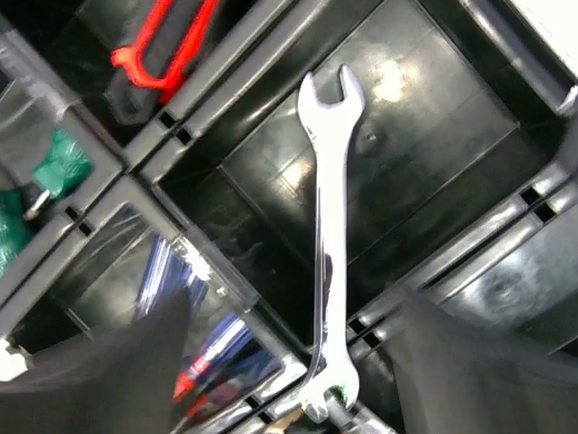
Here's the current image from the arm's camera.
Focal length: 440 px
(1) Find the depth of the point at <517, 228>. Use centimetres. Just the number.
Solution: 17.4
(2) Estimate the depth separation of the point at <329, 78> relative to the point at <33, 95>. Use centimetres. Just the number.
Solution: 5.8
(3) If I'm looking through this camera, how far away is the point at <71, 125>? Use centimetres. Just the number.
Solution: 18.8
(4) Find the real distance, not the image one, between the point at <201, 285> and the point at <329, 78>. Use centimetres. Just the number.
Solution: 14.8
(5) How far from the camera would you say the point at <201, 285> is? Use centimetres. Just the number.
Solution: 27.9
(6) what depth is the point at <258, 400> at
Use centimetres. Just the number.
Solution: 20.6
